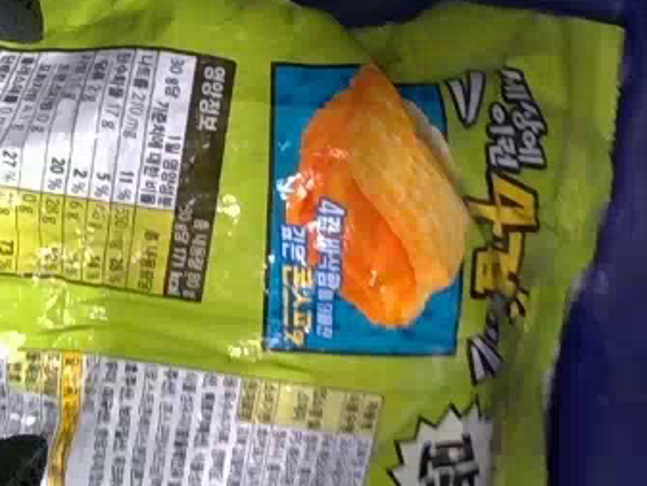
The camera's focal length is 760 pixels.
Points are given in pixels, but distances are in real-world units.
[request] Point 148,289 to point 344,415, how far? Reply in plain English.
[reply] 0.058 m or so.
[request] How far away does point 404,271 sit from the point where this was shot? Reply in plain English.
[reply] About 0.185 m.
[request] Guess how far point 344,415 is from the lens. Reply in plain English.
[reply] Close to 0.192 m.
[request] Find the depth of point 148,289. Reply in plain English.
[reply] Point 148,289 sits about 0.178 m away.
[request] Depth reading at point 121,481? Reply in plain English.
[reply] The depth is 0.190 m.
[request] How far is point 427,133 from me, looking through this camera? Reply in plain English.
[reply] Roughly 0.186 m.
[request] Is point 158,258 out past 0.32 m from the camera?
[reply] No
[request] how far away is point 283,256 from the camera in this shot
Reply in plain English.
[reply] The depth is 0.179 m.
